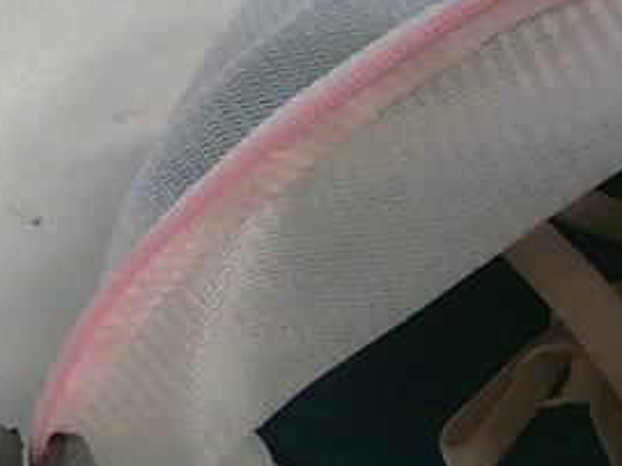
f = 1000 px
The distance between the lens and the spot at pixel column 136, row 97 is 27.0 cm.
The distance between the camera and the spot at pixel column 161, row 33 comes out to 28.0 cm.
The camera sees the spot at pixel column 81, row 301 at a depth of 24.6 cm.
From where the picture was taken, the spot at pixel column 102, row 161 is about 25.9 cm away.
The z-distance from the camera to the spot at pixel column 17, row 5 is 25.2 cm.
